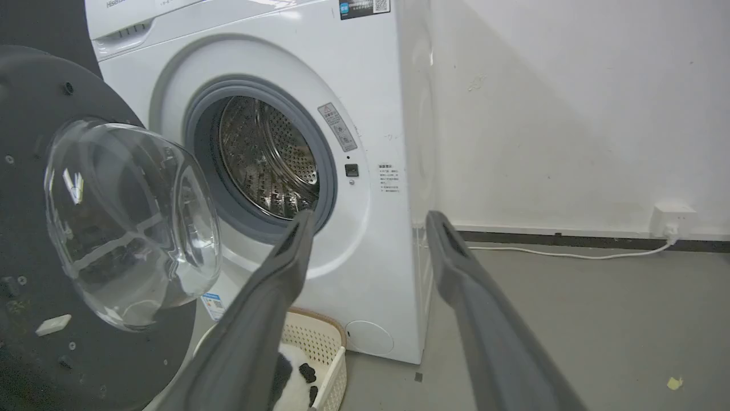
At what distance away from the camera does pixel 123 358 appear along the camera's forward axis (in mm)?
318

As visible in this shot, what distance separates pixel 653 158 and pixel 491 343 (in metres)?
1.060

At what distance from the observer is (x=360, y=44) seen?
0.366 m

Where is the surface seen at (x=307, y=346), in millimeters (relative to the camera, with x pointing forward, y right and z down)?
(673, -135, 350)

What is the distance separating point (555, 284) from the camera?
0.806 meters

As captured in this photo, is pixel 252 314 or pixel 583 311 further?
pixel 583 311

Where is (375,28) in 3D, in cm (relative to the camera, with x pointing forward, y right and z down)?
(35.2, 1.6, -22.0)

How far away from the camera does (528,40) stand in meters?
0.731

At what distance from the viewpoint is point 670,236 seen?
30.84 inches

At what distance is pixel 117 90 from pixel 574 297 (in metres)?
1.197

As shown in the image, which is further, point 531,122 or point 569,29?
point 531,122

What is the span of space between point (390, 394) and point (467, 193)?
655 mm

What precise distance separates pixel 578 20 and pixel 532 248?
679mm

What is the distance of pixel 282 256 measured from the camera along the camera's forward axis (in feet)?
0.288

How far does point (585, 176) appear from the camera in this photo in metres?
0.833

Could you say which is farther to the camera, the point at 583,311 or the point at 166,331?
the point at 583,311

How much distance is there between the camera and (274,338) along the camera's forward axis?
0.072 metres
